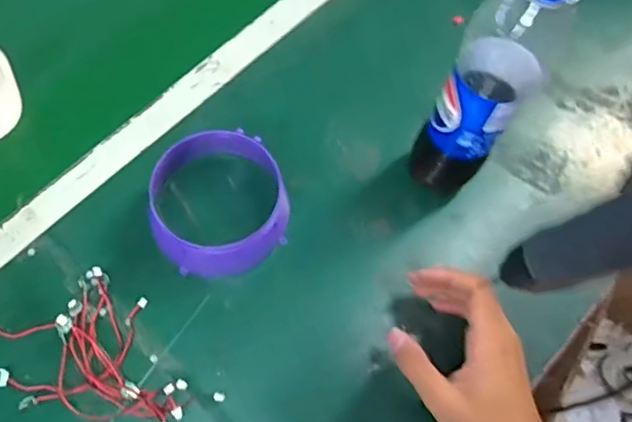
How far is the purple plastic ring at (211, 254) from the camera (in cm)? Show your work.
Opposite edges: (218, 130), (218, 277)
Real span ≈ 13.4 cm
Span in the image = 277 − 130 = 147 px
Focal length ≈ 540 px
Distance = focal length × real span / span in the image = 540 × 13.4 / 147 = 49.2 cm
